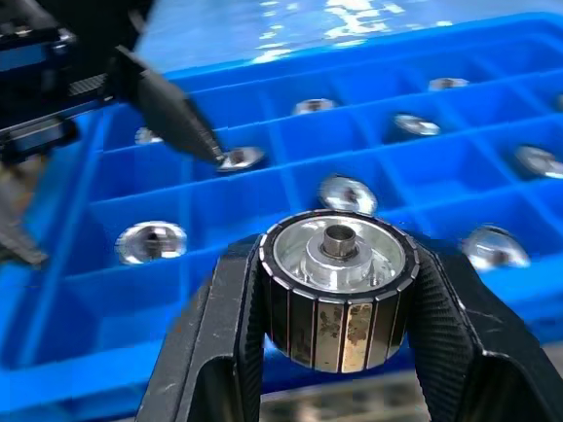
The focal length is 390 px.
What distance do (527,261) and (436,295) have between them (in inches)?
4.68

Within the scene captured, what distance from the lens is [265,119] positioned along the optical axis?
28.8cm

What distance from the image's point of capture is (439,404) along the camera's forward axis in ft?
0.224

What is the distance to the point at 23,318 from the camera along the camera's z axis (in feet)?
0.473

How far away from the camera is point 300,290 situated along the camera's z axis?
2.90 inches

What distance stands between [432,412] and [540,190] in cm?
15.9

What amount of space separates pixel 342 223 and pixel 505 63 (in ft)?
0.891

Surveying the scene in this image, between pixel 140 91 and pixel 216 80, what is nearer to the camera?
pixel 140 91

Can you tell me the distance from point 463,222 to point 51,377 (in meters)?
0.185

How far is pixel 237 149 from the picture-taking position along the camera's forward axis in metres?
0.242

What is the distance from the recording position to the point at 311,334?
0.251 ft

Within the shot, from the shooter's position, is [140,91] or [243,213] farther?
[243,213]

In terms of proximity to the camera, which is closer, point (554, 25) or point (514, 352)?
point (514, 352)

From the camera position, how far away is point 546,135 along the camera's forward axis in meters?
0.222

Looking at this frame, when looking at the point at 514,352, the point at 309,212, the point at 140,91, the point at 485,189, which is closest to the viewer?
the point at 514,352

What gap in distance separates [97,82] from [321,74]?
158mm

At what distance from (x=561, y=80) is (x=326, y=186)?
0.188m

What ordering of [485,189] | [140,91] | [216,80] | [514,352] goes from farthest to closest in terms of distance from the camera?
[216,80], [485,189], [140,91], [514,352]

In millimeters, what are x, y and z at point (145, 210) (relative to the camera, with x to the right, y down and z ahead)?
(-75, 0, 210)

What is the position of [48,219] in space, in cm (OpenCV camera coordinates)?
(-11.2, 0.4, 18.2)

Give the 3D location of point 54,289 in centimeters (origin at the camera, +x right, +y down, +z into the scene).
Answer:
(-9.6, 3.3, 16.0)

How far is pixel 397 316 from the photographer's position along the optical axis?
0.253ft

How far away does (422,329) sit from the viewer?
0.078 m
